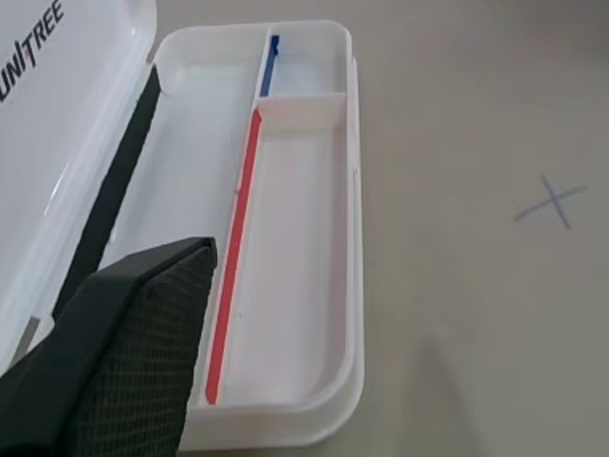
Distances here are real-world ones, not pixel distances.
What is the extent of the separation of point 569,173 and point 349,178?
0.079m

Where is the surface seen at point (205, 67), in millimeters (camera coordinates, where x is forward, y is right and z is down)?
(295, -45, -74)

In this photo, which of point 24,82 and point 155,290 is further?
point 24,82

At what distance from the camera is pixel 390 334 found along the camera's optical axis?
180 millimetres

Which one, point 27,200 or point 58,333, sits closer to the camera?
point 58,333

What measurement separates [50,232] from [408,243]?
0.116 meters

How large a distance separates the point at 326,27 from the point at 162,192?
11.9 cm

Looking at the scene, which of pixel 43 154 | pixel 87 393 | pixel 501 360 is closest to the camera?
pixel 87 393

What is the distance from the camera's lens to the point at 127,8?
281 millimetres

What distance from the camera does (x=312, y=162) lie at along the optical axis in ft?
0.794

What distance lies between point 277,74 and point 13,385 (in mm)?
233

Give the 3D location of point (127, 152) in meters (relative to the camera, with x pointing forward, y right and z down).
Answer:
(0.258, -0.070, -0.030)

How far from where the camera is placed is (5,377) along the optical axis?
0.067 metres

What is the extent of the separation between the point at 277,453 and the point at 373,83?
0.166 meters

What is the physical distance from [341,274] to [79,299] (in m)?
0.131

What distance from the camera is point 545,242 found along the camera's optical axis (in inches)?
7.62

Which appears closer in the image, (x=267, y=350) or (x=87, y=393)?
(x=87, y=393)

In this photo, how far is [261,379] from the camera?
0.181m

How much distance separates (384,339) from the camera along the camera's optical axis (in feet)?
0.586

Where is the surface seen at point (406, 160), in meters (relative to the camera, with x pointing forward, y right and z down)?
(0.234, 0.038, -0.025)

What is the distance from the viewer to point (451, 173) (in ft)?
0.735

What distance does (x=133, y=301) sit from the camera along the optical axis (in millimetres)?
75

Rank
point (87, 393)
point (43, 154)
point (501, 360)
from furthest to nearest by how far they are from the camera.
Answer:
point (43, 154)
point (501, 360)
point (87, 393)
